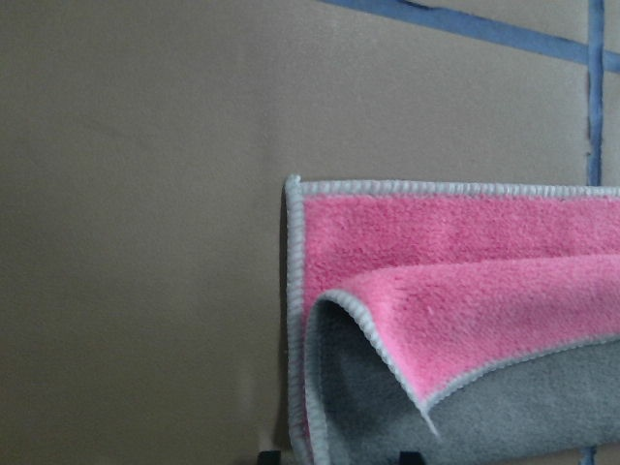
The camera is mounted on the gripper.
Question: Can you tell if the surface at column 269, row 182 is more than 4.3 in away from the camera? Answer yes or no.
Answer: yes

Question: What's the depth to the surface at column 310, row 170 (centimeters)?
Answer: Depth: 17.1 cm.

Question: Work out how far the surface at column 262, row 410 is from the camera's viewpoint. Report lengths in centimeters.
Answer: I'd estimate 16.3 cm.

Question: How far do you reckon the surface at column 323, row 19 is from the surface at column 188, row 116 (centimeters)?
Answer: That's roughly 6.5 cm.

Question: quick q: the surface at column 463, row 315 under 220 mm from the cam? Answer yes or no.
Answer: yes

